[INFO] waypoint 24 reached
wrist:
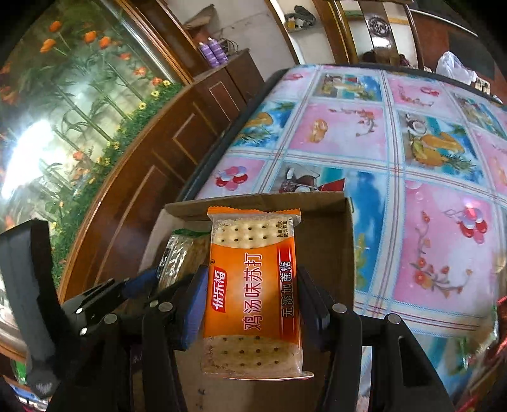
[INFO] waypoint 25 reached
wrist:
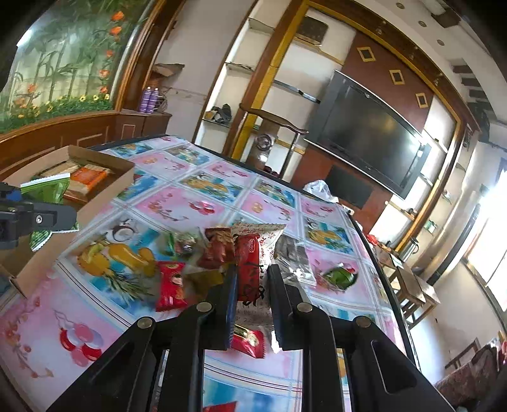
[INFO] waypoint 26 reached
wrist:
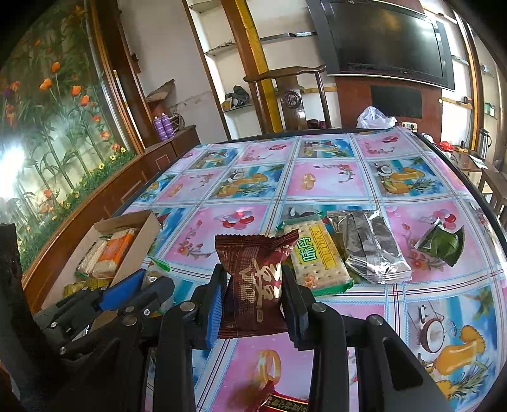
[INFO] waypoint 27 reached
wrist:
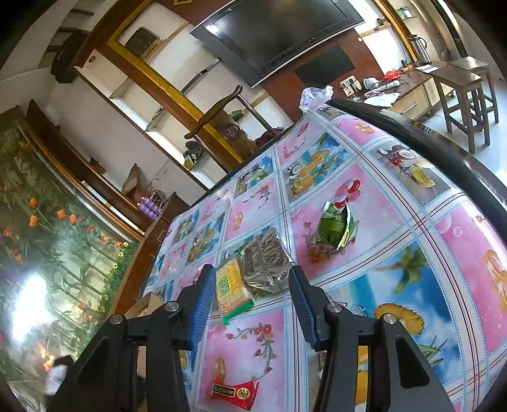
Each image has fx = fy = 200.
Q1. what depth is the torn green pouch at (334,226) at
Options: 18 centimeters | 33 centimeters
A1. 18 centimeters

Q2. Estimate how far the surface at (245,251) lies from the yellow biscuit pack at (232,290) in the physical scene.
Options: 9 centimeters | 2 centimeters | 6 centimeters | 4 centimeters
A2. 6 centimeters

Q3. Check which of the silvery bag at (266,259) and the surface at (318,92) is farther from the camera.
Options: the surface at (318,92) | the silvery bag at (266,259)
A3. the surface at (318,92)

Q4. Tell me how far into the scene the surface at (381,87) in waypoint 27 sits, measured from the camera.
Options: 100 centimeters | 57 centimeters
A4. 100 centimeters

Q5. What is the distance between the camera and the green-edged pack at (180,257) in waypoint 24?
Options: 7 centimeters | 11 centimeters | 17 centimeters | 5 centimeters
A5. 17 centimeters

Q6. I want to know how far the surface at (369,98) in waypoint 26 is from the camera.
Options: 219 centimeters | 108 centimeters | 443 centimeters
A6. 108 centimeters

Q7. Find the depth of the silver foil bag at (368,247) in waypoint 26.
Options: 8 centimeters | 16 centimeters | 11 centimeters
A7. 16 centimeters

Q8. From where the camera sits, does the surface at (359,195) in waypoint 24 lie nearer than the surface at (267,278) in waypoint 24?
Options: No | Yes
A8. No

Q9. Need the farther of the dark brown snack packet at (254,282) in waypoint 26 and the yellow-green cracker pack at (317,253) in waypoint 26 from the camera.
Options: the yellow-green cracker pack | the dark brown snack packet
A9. the yellow-green cracker pack

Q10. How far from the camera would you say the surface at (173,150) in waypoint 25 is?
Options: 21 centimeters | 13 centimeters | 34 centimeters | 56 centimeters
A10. 56 centimeters

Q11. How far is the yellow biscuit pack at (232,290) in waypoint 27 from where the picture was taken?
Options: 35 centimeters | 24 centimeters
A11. 24 centimeters

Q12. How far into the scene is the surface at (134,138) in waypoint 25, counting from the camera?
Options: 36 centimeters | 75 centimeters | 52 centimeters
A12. 52 centimeters

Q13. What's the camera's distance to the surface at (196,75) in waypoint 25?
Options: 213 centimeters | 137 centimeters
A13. 137 centimeters

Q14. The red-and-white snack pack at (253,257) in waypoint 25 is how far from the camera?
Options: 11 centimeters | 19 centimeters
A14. 11 centimeters

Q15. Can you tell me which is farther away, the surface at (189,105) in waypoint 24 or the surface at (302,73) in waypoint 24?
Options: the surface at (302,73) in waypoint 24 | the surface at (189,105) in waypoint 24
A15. the surface at (189,105) in waypoint 24

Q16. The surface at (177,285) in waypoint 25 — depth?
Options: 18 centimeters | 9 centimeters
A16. 18 centimeters

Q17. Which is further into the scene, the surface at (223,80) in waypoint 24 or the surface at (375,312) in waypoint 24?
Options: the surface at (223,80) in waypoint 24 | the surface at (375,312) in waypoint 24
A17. the surface at (223,80) in waypoint 24

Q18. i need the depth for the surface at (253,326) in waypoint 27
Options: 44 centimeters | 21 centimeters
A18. 21 centimeters

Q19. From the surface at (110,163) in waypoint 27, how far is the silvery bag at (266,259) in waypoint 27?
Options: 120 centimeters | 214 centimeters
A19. 214 centimeters

